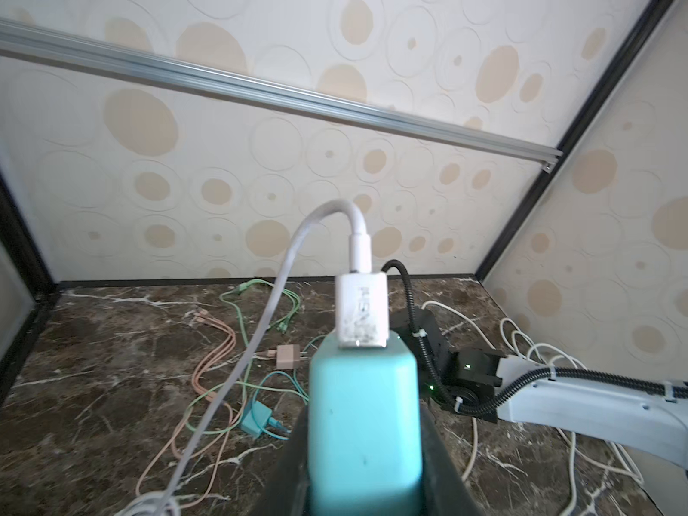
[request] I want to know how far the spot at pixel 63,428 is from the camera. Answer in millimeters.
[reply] 454 millimeters
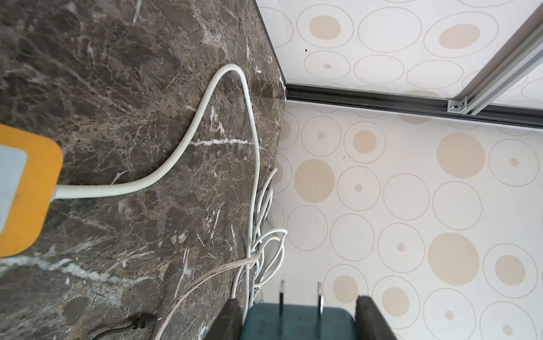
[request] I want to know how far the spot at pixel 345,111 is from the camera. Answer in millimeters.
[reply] 641 millimeters
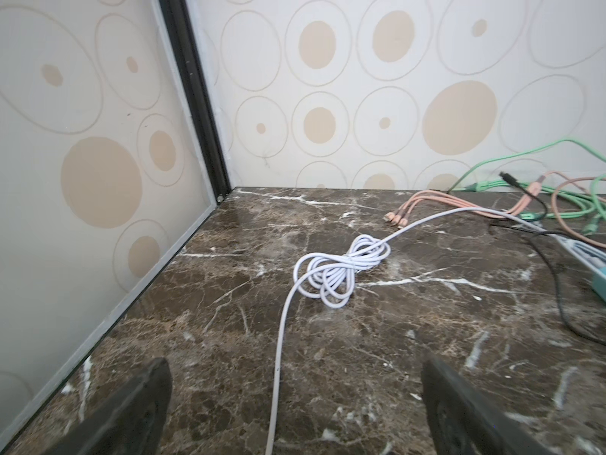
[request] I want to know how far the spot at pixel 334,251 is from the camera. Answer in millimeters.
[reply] 326 millimeters
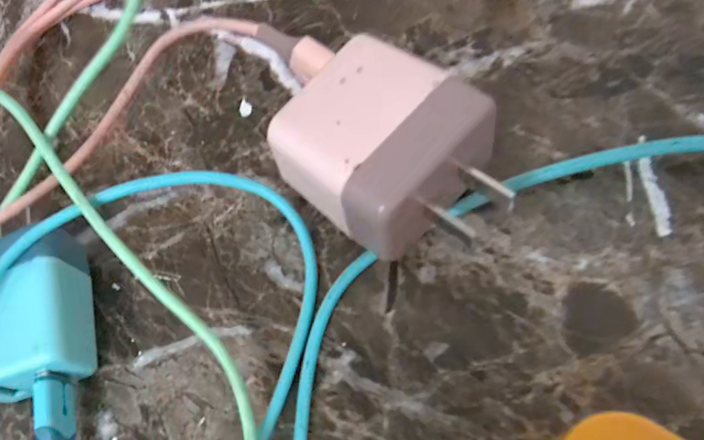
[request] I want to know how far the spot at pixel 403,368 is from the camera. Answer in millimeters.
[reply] 156 millimeters
